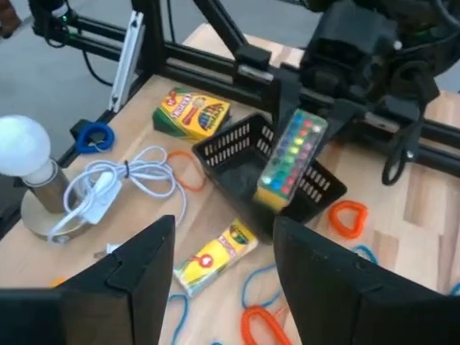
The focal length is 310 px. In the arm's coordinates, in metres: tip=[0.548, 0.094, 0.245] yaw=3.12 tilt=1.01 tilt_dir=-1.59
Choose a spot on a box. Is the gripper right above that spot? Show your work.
Box: at (189, 116)
Where the gripper would land: (212, 344)
Gap right in the picture ~ -0.029 m
Gap up in the picture ~ 0.287 m
Picture right, in the arm's axes = (cos(yaw), sin(yaw)) = (cos(3.12), sin(3.12)) = (-1.000, 0.022)
Picture up, in the arm's axes = (-sin(yaw), cos(yaw)) = (-0.022, -1.000)
Move = gap right * picture right + gap up * picture up = -0.029 * (-1.000, 0.022) + 0.287 * (-0.022, -1.000) = (0.023, -0.288) m
Target = tip + move = (0.548, 0.094) + (0.023, -0.288) = (0.571, -0.194) m
Length of the move = sqrt(0.023**2 + (-0.288)**2) = 0.289 m
Lined up (within 0.02 m)? 0.289 >= 0.02, so no
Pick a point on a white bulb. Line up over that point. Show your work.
White bulb: at (14, 144)
Where the gripper would land: (212, 344)
Gap right in the picture ~ -0.178 m
Gap up in the picture ~ 0.136 m
Picture right, in the arm's axes = (cos(yaw), sin(yaw)) = (cos(3.12), sin(3.12)) = (-1.000, 0.022)
Picture up, in the arm's axes = (-sin(yaw), cos(yaw)) = (-0.022, -1.000)
Move = gap right * picture right + gap up * picture up = -0.178 * (-1.000, 0.022) + 0.136 * (-0.022, -1.000) = (0.175, -0.140) m
Target = tip + move = (0.548, 0.094) + (0.175, -0.140) = (0.723, -0.046) m
Length of the move = sqrt(0.175**2 + (-0.140)**2) = 0.224 m
Already lined up (within 0.02 m)? 0.224 >= 0.02, so no
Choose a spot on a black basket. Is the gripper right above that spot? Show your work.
Black basket: at (232, 153)
Where the gripper would land: (212, 344)
Gap right in the picture ~ 0.031 m
Gap up in the picture ~ 0.232 m
Picture right, in the arm's axes = (cos(yaw), sin(yaw)) = (cos(3.12), sin(3.12)) = (-1.000, 0.022)
Picture up, in the arm's axes = (-sin(yaw), cos(yaw)) = (-0.022, -1.000)
Move = gap right * picture right + gap up * picture up = 0.031 * (-1.000, 0.022) + 0.232 * (-0.022, -1.000) = (-0.036, -0.231) m
Target = tip + move = (0.548, 0.094) + (-0.036, -0.231) = (0.512, -0.137) m
Length of the move = sqrt((-0.036)**2 + (-0.231)**2) = 0.234 m
Lined up (within 0.02 m)? 0.234 >= 0.02, so no
